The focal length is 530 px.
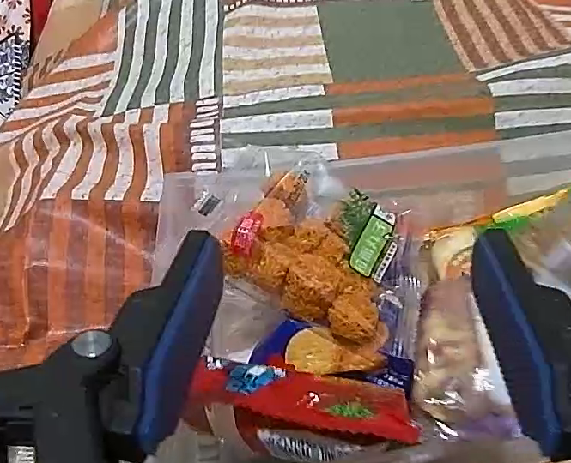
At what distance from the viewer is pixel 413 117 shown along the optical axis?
13.81 inches

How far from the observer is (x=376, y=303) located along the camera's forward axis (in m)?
0.225

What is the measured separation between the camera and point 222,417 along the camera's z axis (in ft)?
0.502

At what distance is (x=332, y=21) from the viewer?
0.426 m

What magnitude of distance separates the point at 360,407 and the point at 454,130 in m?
0.256

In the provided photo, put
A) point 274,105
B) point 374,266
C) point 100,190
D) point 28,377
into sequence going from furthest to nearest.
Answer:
point 274,105, point 100,190, point 374,266, point 28,377

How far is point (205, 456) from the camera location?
6.43 inches

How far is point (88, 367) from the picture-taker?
3.19 inches

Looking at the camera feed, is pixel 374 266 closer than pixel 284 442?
No

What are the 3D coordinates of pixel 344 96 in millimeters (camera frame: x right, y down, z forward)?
(43, -98, 372)

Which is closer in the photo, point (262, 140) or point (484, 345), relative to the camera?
point (484, 345)

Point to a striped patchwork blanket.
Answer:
[375,33]

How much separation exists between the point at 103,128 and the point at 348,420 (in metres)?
0.298

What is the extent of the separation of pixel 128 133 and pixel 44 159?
0.080m

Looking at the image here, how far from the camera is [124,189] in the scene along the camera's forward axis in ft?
1.097

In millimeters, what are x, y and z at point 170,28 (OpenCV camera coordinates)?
(-107, -177, 443)

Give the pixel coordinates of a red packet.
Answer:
[314,412]

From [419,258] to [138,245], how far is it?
167mm

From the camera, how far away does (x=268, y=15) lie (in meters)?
0.427
